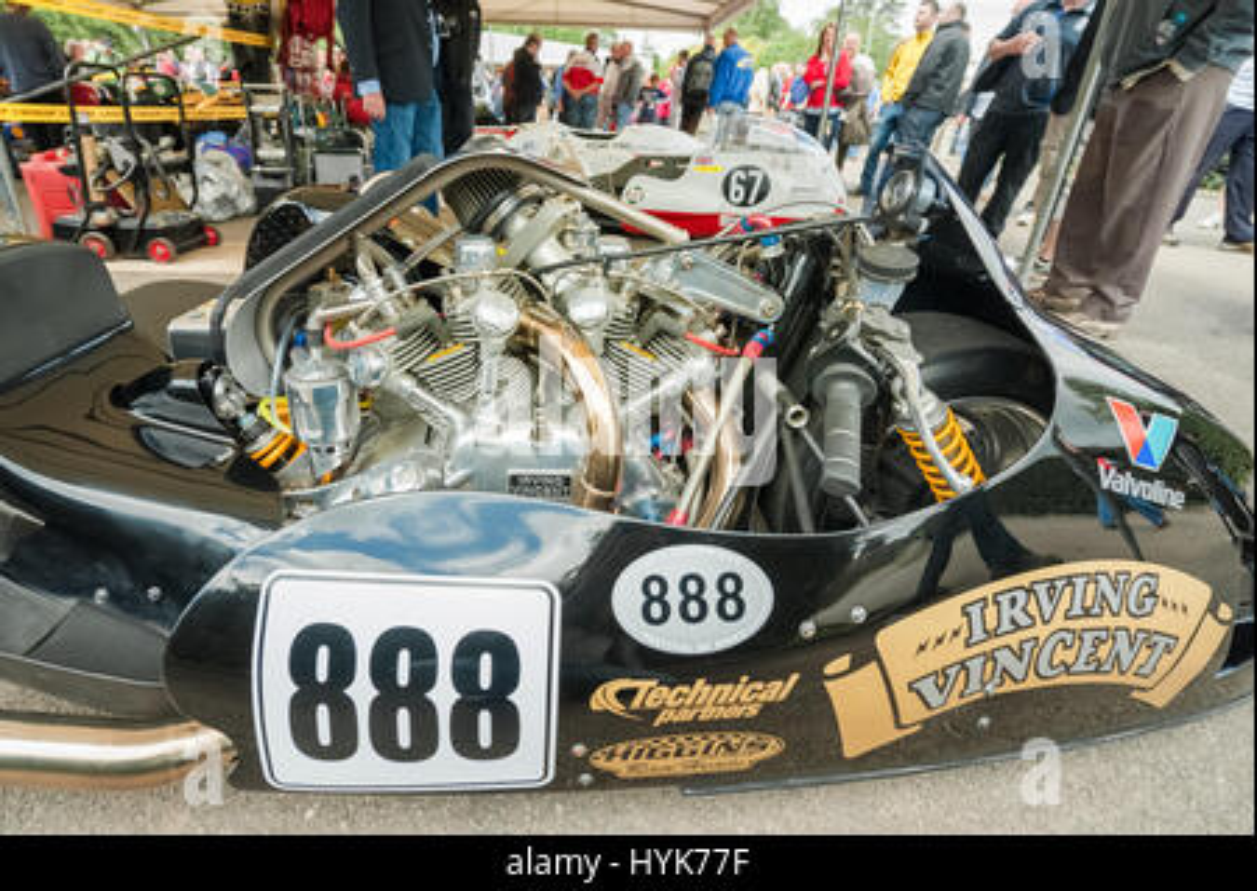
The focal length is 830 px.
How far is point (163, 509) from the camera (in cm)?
116.1
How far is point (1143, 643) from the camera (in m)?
1.158
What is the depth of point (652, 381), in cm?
127.6
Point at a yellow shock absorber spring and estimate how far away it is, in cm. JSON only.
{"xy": [951, 453], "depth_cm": 109.0}
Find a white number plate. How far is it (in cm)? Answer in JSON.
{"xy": [406, 682], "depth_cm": 102.4}
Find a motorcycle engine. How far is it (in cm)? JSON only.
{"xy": [506, 361], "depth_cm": 125.1}
